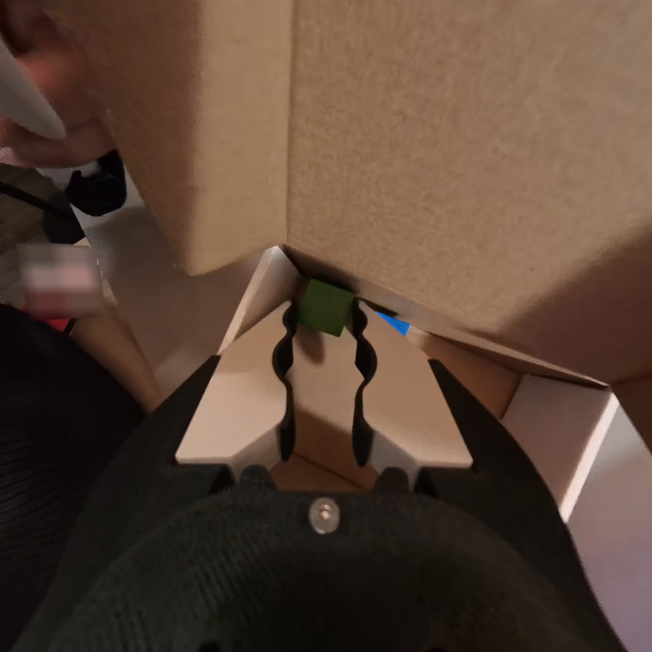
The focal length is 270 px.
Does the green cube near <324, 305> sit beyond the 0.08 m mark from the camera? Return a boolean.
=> true
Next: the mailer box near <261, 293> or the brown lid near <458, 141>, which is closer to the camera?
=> the brown lid
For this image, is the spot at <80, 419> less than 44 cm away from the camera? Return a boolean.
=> true
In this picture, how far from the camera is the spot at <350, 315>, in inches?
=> roughly 6.1 in
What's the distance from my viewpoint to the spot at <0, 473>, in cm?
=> roughly 15.8 cm
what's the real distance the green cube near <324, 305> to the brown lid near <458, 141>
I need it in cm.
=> roughly 9.0 cm
